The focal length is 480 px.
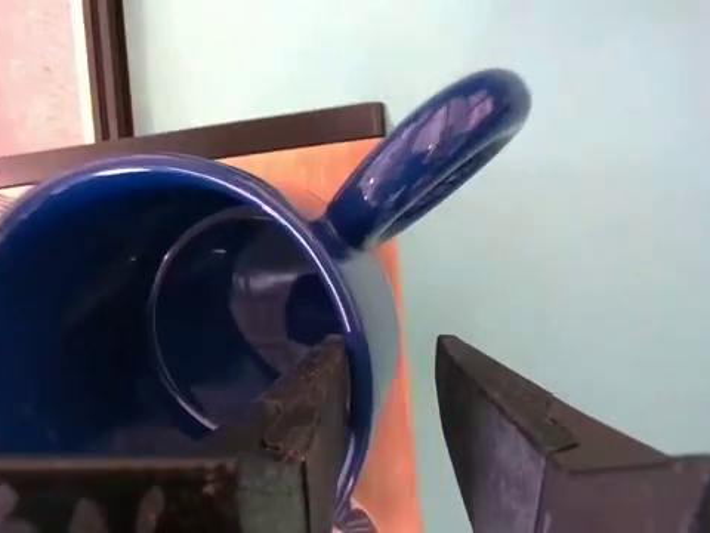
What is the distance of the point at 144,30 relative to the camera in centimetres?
34.3

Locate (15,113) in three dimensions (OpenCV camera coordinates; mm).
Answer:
(-258, -116, 357)

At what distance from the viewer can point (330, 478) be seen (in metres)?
0.078

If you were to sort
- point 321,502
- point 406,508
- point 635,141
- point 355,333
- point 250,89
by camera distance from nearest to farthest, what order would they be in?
point 321,502, point 355,333, point 406,508, point 635,141, point 250,89

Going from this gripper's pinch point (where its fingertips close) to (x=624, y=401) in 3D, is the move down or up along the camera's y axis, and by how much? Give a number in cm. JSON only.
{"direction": "down", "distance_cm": 6.5}

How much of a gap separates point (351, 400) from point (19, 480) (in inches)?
2.69

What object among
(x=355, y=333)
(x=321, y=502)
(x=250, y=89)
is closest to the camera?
(x=321, y=502)

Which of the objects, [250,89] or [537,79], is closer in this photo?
[537,79]

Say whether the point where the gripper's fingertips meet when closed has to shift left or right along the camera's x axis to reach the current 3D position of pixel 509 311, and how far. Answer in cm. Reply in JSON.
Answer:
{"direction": "right", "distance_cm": 9.1}

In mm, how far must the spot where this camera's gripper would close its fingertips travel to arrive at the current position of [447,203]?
219

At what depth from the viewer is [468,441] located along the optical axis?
84 mm

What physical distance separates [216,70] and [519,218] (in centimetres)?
23.1

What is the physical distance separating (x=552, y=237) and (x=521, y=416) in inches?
10.22

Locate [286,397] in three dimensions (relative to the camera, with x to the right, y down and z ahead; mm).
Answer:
(-10, 20, 72)

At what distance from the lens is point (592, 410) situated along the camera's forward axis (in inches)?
12.04

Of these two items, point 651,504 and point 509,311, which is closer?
point 651,504

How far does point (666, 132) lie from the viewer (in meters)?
0.289

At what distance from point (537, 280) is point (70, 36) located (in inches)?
14.60

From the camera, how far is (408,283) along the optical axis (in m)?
0.321

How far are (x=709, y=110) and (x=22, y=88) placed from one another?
1.533 ft

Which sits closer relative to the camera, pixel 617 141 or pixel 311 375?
pixel 311 375

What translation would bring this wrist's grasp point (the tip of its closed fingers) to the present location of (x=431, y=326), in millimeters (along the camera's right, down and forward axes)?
(42, 20, 211)

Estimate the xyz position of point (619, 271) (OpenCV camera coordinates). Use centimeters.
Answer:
(16.4, 0.3, 29.8)

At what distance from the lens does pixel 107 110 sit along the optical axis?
1.115 feet

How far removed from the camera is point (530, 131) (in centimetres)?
30.2

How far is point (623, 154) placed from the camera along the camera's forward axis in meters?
0.294

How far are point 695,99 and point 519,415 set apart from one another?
30.5 centimetres
